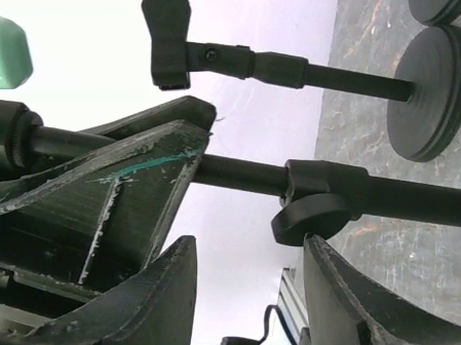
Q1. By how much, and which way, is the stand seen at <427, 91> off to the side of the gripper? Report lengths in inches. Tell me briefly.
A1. 5.2 in right.

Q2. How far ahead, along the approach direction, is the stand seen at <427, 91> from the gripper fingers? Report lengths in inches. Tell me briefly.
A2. Roughly 7.5 in.

